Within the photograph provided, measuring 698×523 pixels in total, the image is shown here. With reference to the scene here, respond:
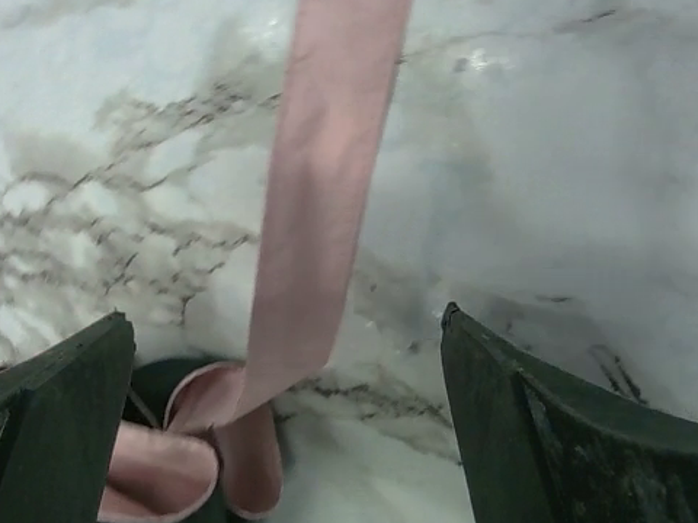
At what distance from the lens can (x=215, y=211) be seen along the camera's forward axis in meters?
0.189

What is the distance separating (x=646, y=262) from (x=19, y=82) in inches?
8.98

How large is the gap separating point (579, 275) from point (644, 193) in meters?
0.024

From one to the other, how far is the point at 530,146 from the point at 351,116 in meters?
0.048

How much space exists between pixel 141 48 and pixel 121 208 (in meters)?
0.059

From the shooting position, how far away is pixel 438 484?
177 mm

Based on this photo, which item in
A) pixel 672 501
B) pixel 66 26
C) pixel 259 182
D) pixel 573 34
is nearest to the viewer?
pixel 672 501

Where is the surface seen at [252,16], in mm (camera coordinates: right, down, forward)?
(-28, -72, 164)

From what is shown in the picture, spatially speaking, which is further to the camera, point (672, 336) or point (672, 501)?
point (672, 336)

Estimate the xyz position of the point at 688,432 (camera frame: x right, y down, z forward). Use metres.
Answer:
(0.043, 0.022, 0.076)

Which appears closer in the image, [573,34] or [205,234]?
[573,34]

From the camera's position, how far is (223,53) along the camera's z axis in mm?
172

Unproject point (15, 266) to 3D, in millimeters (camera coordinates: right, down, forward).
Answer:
(-152, 2, 249)

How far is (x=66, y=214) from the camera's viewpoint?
8.81 inches

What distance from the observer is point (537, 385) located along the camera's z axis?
0.096 m

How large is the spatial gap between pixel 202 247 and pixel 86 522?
0.100 meters

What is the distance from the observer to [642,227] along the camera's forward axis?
13.4 centimetres

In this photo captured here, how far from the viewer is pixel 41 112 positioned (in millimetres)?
216

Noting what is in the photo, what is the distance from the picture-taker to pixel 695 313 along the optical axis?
13.4cm

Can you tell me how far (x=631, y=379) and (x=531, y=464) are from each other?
2.54 inches

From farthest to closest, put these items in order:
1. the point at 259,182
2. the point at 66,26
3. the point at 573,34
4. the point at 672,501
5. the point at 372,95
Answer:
1. the point at 66,26
2. the point at 259,182
3. the point at 372,95
4. the point at 573,34
5. the point at 672,501

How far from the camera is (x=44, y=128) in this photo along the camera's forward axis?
21.7cm
